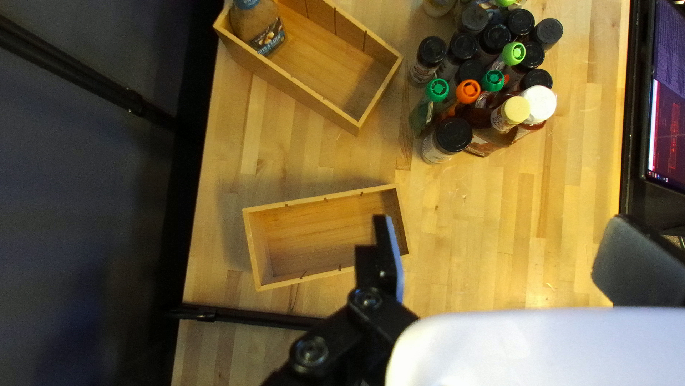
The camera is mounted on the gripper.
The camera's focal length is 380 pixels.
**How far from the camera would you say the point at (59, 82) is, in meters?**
0.555 meters.

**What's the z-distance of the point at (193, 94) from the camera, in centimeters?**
92.0 centimeters.

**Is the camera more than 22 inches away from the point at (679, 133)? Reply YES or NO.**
YES.

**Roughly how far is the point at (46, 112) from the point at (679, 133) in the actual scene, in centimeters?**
109.2 centimeters.

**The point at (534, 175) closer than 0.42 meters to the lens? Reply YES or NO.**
NO.

